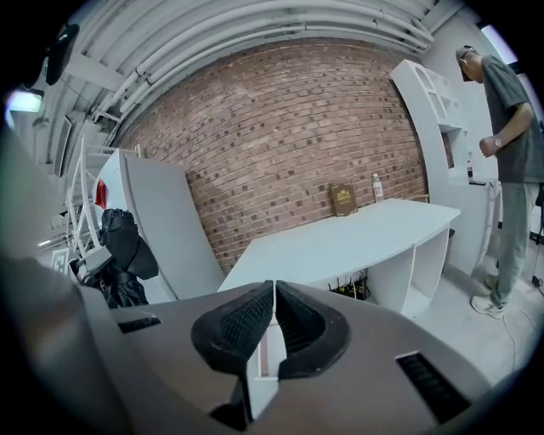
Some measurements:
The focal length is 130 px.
deeper object, the desk at pixel [341, 242] vs the bottle at pixel [376, 185]	the bottle
3D distance between the desk at pixel [341, 242] and the spot at [368, 253]	15.3 centimeters
line length the bottle at pixel [376, 185] to the spot at [279, 249]	88.6 centimeters
camera-nearest of the spot at [354, 204] and the spot at [328, 276]	the spot at [328, 276]
straight-line distance the book at pixel [344, 197] to the spot at [354, 204]	8.8 centimeters
foreground pick, the spot at [368, 253] vs the book at pixel [344, 197]	the spot at [368, 253]
farther item, the spot at [279, 249] vs the spot at [247, 316]	the spot at [279, 249]
